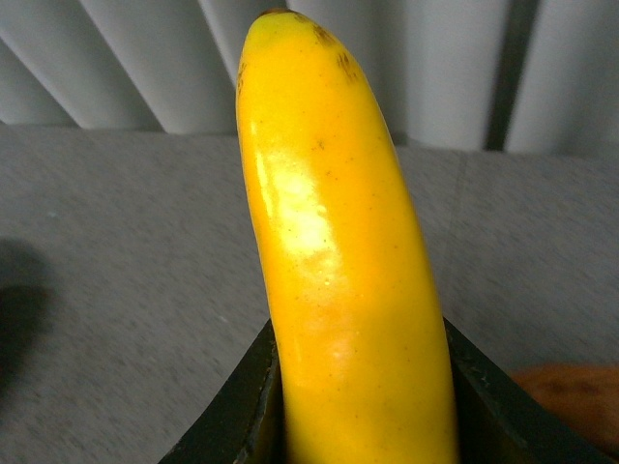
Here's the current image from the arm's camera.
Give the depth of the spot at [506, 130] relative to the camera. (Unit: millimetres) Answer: About 321 millimetres
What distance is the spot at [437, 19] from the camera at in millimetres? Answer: About 272 millimetres
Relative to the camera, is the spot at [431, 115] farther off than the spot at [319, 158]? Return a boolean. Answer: True
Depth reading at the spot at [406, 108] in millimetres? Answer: About 361 millimetres
